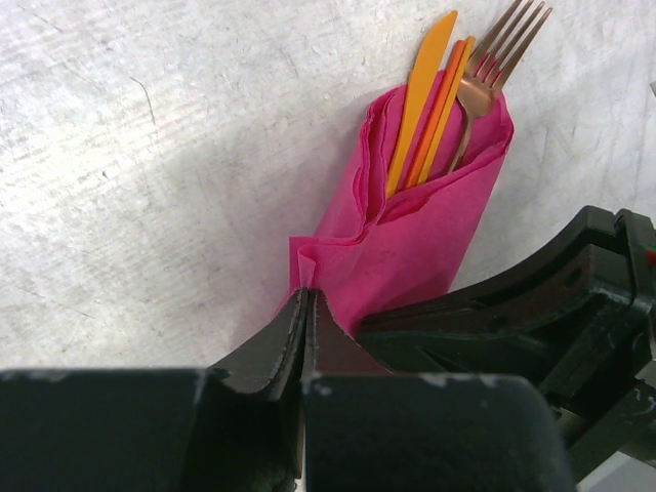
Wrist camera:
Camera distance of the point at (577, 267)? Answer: About 12.9 centimetres.
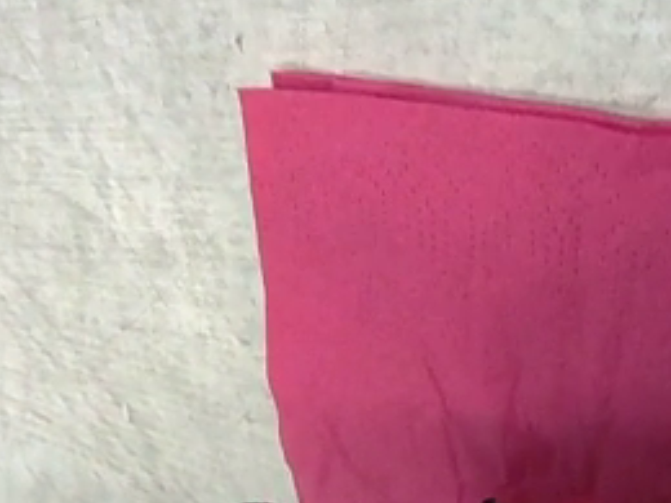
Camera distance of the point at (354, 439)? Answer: About 19.2 centimetres.
